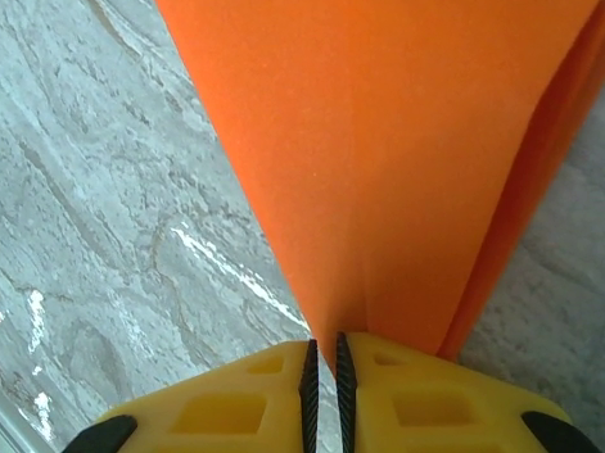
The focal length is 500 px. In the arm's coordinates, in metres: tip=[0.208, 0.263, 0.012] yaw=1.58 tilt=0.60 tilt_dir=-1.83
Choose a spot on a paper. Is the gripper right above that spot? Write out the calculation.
Paper: at (400, 55)
Spot straight below the gripper: (335, 355)
Error right in the picture ≈ 0.014 m
Error up in the picture ≈ 0.056 m
Picture right, in the arm's axes = (cos(yaw), sin(yaw)) = (cos(1.58), sin(1.58)) = (-0.009, 1.000)
Picture up, in the arm's axes = (-sin(yaw), cos(yaw)) = (-1.000, -0.009)
Move = error right × picture right + error up × picture up = 0.014 × (-0.009, 1.000) + 0.056 × (-1.000, -0.009) = (-0.056, 0.013) m
New position = tip + move = (0.208, 0.263) + (-0.056, 0.013) = (0.152, 0.276) m
Length of the move = √((-0.056)² + 0.013²) = 0.057 m
Lined up (within 0.02 m)? 0.057 ≥ 0.02, so no
